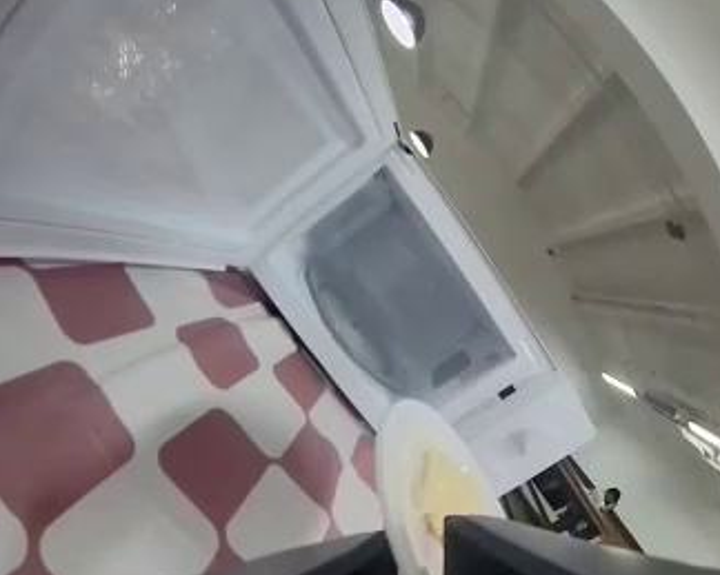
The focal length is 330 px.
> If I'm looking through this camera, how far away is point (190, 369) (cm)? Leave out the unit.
25.7
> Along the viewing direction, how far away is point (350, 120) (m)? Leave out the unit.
0.296
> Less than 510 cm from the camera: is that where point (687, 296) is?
Yes.
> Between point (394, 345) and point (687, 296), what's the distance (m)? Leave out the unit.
3.762
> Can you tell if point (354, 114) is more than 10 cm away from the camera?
Yes.
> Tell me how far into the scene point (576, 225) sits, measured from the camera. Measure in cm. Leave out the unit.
390.7
